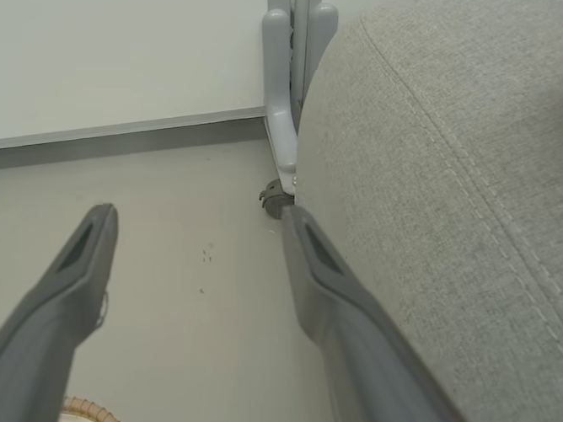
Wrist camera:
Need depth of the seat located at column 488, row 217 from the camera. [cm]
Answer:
approx. 19.3 cm
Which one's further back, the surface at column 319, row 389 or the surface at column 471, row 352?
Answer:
the surface at column 319, row 389
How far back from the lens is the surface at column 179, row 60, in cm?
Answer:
approx. 61.6 cm
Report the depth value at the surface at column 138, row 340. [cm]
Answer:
approx. 48.8 cm
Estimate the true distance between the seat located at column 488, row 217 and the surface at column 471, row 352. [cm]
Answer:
approx. 5.5 cm
